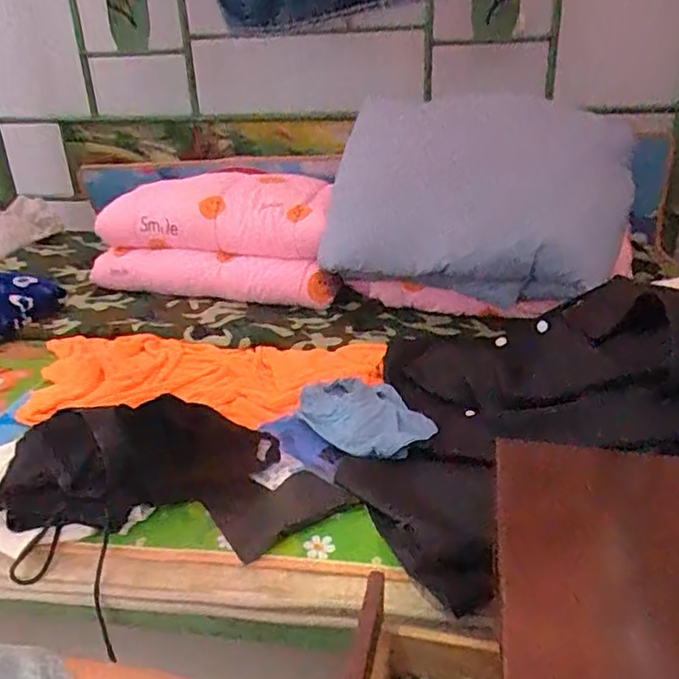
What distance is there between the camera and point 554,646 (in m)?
0.41

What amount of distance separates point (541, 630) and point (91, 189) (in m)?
2.61

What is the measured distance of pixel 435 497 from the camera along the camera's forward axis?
34.89 inches

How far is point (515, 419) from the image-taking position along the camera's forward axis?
968 mm

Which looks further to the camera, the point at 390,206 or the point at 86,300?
the point at 86,300

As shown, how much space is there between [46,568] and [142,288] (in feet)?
3.43

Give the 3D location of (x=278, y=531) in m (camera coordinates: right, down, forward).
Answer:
(-0.090, 0.282, 0.890)

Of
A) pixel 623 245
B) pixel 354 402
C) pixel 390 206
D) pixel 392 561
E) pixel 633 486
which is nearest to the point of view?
pixel 633 486

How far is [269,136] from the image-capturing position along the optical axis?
81.54 inches

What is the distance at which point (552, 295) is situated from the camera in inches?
55.91

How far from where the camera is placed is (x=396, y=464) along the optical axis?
0.98 metres

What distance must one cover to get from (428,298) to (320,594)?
2.886 ft

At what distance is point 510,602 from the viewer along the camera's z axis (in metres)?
0.44

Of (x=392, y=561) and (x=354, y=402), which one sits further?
(x=354, y=402)

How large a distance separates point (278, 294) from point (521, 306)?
2.168 feet

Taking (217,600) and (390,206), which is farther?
(390,206)

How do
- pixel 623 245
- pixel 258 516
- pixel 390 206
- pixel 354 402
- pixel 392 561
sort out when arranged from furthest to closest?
pixel 390 206, pixel 623 245, pixel 354 402, pixel 258 516, pixel 392 561

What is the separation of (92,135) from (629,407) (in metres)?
2.00

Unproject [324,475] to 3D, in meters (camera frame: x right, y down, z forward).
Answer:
(-0.024, 0.213, 0.952)

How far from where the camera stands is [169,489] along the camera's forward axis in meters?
0.91

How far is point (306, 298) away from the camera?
1648 mm

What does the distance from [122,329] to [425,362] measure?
29.54 inches

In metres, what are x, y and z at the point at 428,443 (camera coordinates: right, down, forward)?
(0.145, 0.171, 0.997)
